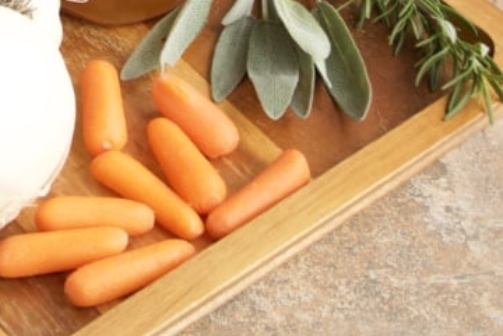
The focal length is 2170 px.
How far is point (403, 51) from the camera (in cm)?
93.7
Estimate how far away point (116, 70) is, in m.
0.94
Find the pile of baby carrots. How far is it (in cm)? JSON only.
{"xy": [143, 192], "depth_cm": 88.5}
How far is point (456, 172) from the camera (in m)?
0.92
